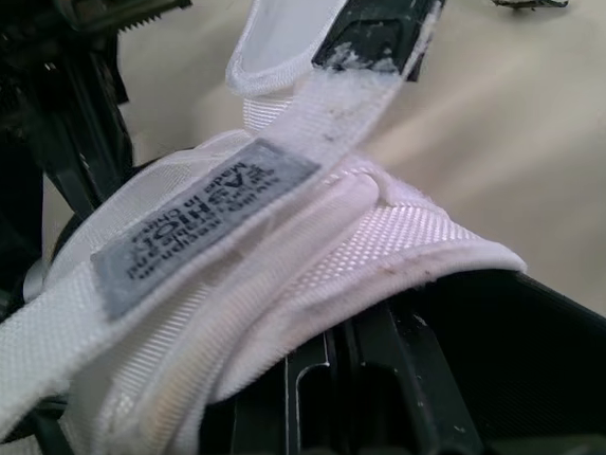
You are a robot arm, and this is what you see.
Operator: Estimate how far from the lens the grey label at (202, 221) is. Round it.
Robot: 6 cm
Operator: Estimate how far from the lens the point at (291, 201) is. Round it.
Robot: 6 cm
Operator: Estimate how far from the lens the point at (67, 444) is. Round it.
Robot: 7 cm
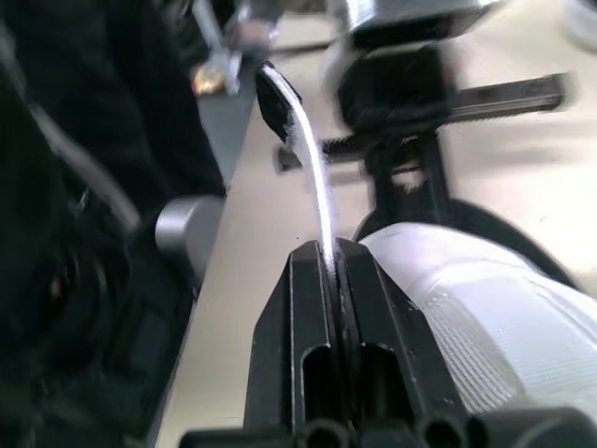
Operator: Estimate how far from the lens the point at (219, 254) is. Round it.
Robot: 26 cm
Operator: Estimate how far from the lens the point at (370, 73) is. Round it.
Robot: 15 cm
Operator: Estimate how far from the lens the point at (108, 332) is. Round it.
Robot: 27 cm
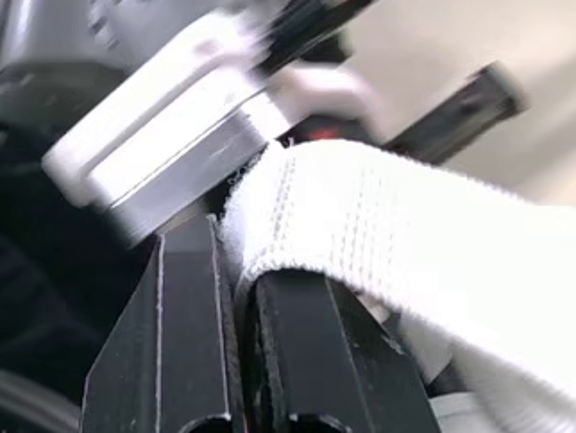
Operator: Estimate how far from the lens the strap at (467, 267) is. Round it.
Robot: 8 cm
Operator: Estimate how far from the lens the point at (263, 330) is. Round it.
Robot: 7 cm
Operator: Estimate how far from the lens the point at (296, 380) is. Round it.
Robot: 7 cm
